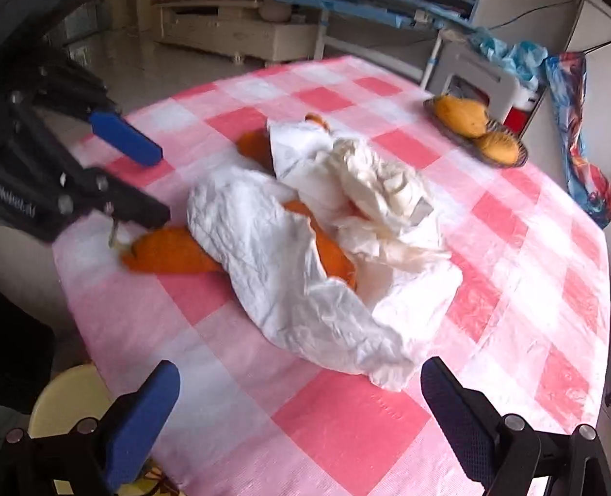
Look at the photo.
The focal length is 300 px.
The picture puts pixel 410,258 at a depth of 140 mm.
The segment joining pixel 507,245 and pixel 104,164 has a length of 318 mm.
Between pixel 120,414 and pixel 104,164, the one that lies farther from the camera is pixel 104,164.
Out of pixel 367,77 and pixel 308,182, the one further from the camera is pixel 367,77.
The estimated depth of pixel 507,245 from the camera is 194 mm.
